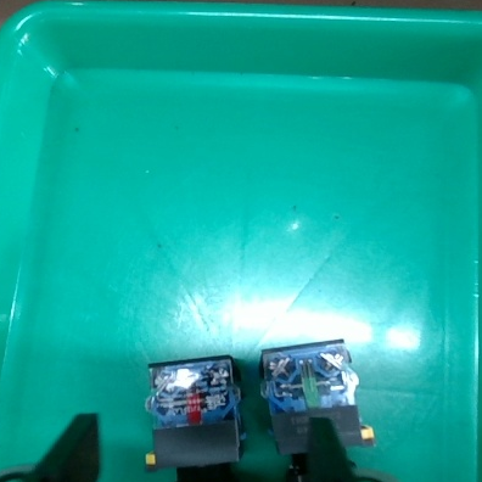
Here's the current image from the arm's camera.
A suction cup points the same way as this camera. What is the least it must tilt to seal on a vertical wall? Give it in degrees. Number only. 76
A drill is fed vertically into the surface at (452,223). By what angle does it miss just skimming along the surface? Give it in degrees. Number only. 88
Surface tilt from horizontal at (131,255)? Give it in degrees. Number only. 0
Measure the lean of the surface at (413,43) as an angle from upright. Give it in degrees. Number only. 19
